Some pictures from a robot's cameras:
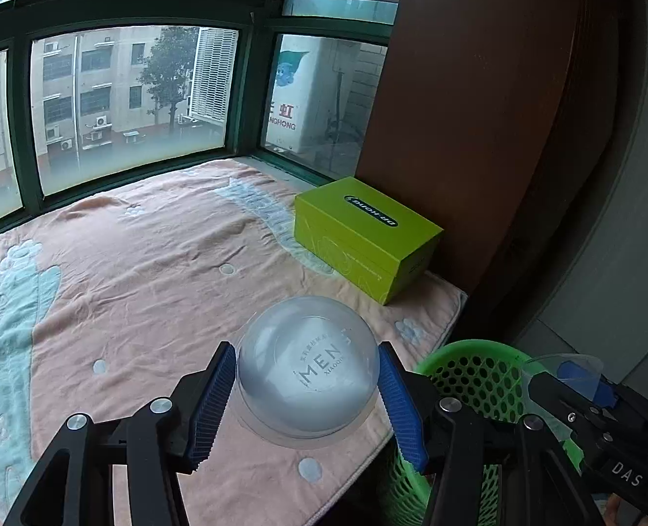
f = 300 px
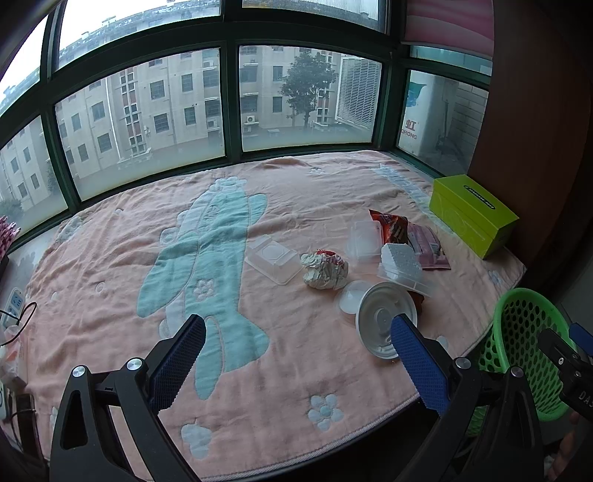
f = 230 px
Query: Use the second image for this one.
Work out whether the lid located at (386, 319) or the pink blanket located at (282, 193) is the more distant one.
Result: the pink blanket
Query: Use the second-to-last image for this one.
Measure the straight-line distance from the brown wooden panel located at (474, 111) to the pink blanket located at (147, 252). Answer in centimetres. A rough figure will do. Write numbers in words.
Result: fifty-six centimetres
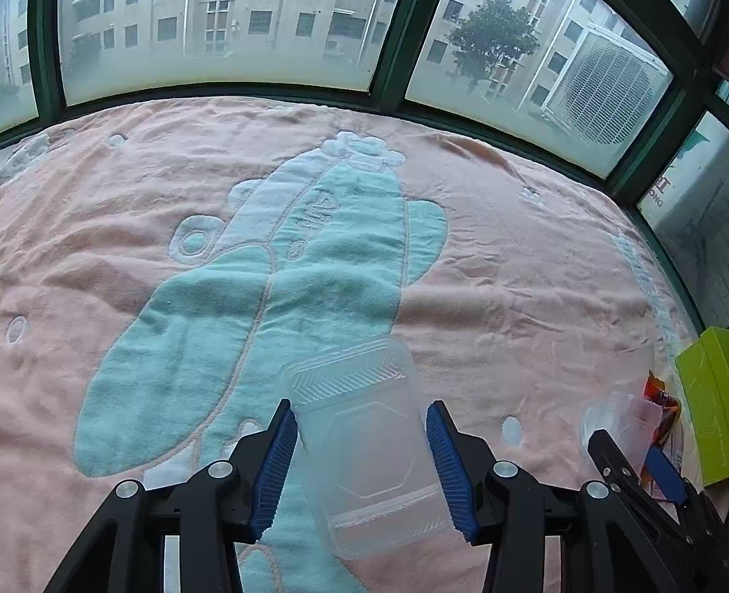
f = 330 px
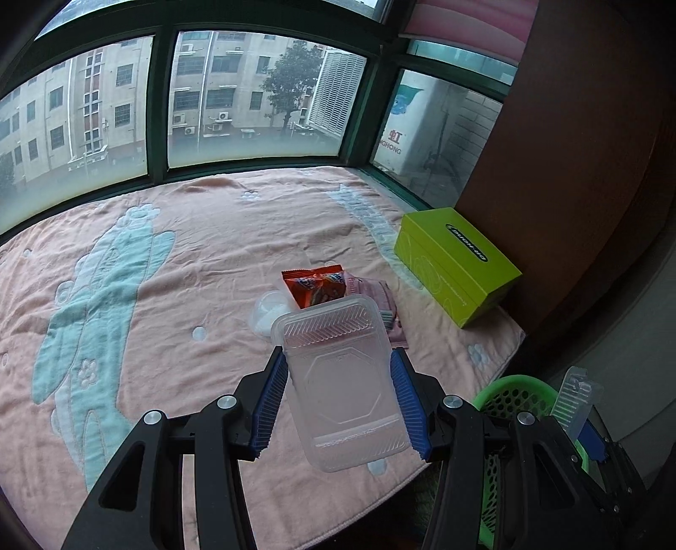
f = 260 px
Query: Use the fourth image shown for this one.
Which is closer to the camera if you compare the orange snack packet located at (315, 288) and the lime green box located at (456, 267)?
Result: the orange snack packet
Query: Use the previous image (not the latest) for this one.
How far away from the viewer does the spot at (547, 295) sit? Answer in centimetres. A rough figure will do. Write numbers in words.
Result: twenty-nine centimetres
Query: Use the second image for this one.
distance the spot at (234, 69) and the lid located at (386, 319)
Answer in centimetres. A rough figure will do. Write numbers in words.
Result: seventy-one centimetres
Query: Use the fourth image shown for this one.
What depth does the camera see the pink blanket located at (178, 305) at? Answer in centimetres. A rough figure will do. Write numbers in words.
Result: thirty centimetres
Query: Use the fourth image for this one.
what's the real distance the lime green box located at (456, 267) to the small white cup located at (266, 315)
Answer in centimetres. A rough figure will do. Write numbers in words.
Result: twenty-nine centimetres
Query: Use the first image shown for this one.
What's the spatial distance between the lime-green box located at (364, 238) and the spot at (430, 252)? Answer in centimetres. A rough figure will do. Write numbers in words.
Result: thirteen centimetres
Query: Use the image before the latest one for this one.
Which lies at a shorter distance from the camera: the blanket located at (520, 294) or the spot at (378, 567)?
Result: the spot at (378, 567)
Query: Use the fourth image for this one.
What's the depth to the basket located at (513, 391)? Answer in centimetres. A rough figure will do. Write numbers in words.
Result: thirty centimetres
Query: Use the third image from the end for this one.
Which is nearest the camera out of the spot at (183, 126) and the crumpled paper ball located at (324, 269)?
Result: the crumpled paper ball located at (324, 269)
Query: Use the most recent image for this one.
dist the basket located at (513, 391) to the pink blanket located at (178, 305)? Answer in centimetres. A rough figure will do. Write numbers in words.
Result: fifty centimetres
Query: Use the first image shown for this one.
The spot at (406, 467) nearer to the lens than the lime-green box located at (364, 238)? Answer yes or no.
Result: yes
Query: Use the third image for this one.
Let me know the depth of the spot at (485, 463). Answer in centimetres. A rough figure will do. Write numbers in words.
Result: eight centimetres
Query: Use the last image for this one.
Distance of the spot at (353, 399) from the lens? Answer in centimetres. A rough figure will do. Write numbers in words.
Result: twelve centimetres
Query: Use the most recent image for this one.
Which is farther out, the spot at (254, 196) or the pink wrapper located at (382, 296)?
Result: the spot at (254, 196)
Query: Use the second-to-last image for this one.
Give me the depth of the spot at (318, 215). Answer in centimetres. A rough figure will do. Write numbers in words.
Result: twenty-eight centimetres
